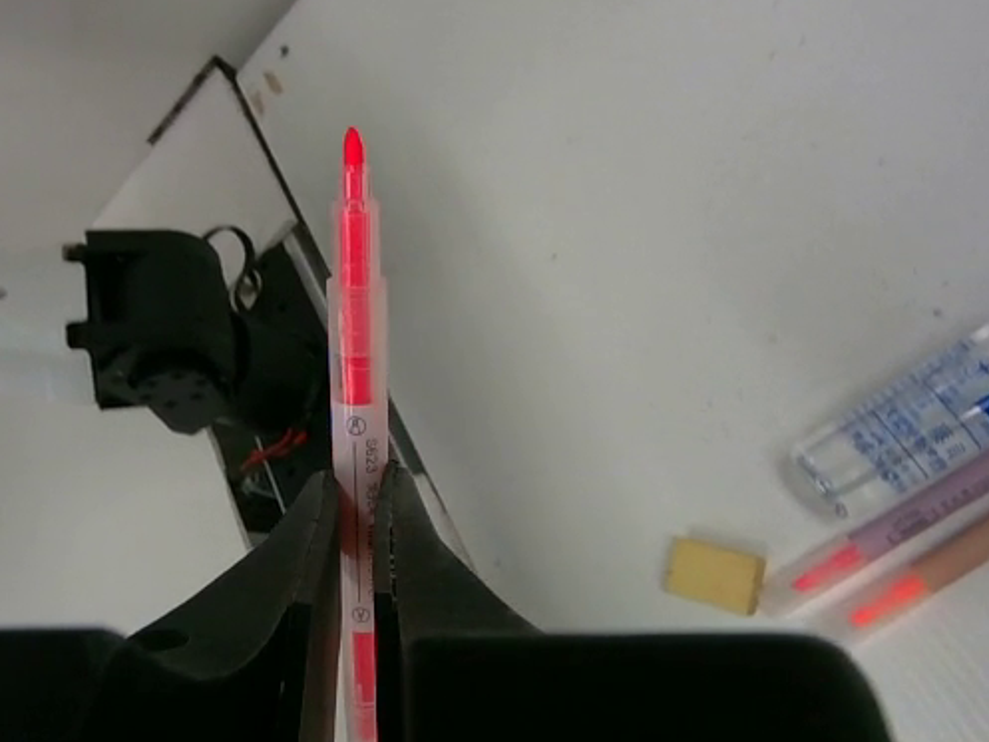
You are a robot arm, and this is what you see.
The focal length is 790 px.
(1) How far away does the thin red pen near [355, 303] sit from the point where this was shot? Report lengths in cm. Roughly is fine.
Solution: About 13 cm.
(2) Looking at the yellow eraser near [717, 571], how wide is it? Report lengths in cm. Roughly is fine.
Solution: Approximately 2 cm.
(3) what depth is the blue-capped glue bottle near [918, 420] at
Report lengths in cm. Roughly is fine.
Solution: I'd estimate 26 cm.
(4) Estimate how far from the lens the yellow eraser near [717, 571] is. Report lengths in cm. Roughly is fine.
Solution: 30 cm or so.
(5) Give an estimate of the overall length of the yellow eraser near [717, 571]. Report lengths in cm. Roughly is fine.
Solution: 4 cm, roughly.
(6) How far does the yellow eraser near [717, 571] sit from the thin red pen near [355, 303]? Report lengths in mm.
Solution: Roughly 225 mm in a straight line.
